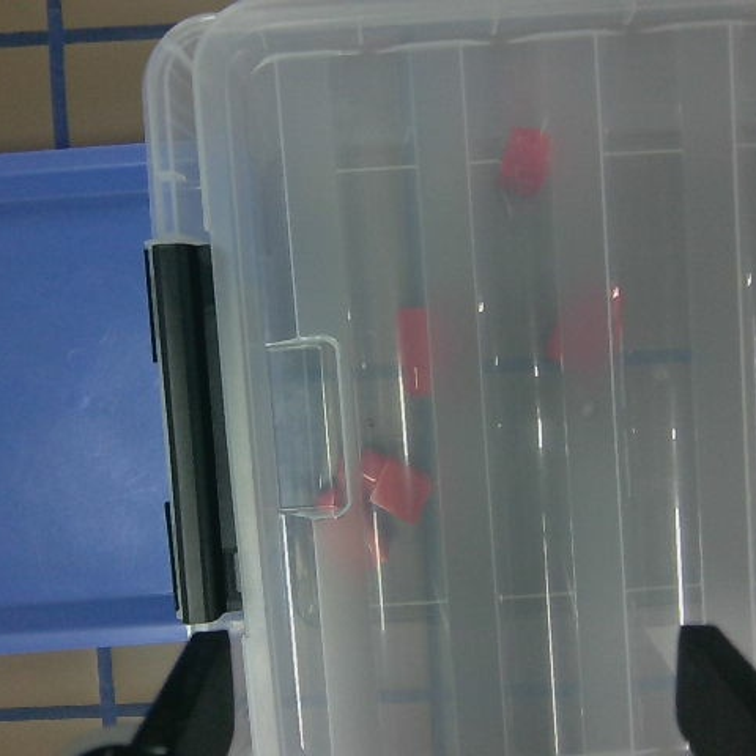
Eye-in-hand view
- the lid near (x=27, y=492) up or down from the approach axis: down
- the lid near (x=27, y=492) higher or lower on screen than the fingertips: higher
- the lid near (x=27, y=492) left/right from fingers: 270 mm left
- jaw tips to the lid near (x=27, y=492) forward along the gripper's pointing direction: 342 mm
